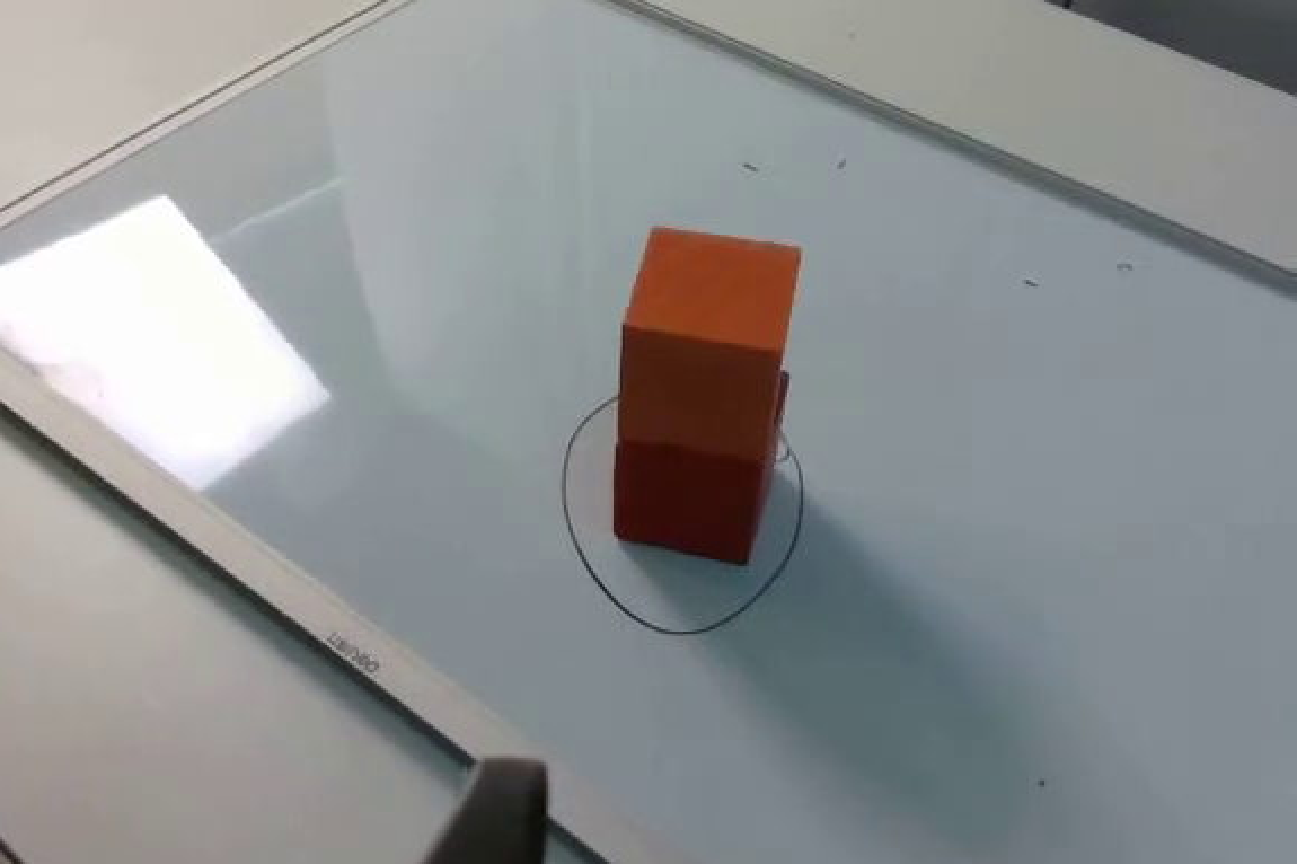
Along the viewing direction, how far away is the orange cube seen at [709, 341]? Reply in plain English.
Relative to the camera, the orange cube seen at [709, 341] sits at a depth of 40.8 cm.
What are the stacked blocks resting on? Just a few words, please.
A glossy whiteboard lying flat
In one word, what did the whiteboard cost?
Unknown
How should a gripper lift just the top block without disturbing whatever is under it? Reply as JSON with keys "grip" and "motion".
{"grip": "close gently on two opposite sides of the top block only", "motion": "lift slowly straight up before moving sideways"}
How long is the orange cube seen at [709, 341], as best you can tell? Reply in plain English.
The real-world length of the orange cube seen at [709, 341] comes to approximately 6.8 cm.
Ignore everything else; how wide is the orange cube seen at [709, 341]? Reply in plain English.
From the image, the width of the orange cube seen at [709, 341] is estimated at 4.8 cm.
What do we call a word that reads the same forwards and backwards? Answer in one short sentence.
It is called a palindrome.
